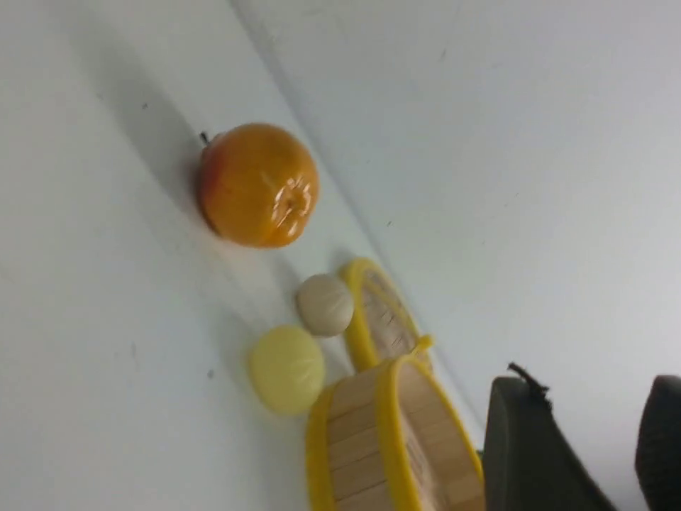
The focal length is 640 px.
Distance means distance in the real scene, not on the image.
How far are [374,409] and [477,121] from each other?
43.1 centimetres

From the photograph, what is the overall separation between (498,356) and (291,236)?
58.8 centimetres

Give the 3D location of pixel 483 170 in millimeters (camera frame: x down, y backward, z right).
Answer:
(-102, -774, 172)

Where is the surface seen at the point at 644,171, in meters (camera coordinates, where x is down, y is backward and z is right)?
(-0.100, -0.769, 0.363)

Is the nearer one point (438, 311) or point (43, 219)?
point (43, 219)

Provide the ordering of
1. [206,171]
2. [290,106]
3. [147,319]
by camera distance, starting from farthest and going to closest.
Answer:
[290,106]
[206,171]
[147,319]

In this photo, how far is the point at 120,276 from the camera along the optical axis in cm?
31.8

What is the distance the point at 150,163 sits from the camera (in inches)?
15.53

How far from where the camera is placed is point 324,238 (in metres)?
0.669

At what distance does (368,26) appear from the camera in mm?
686

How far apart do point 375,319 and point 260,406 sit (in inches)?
9.95

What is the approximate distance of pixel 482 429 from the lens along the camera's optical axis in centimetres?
101.5

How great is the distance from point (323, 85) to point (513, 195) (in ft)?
0.884

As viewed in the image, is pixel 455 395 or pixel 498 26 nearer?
pixel 498 26

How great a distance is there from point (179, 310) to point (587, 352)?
738 mm

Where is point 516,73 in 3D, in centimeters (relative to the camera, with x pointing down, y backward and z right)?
(-20.0, -70.9, 19.4)

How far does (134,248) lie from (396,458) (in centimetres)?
19.9

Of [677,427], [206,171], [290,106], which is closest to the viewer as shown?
[677,427]

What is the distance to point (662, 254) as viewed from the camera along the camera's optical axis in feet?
2.738

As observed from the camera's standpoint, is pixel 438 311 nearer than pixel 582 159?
No

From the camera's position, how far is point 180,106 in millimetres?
474

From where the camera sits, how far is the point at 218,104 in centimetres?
54.6

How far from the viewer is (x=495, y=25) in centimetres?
68.1
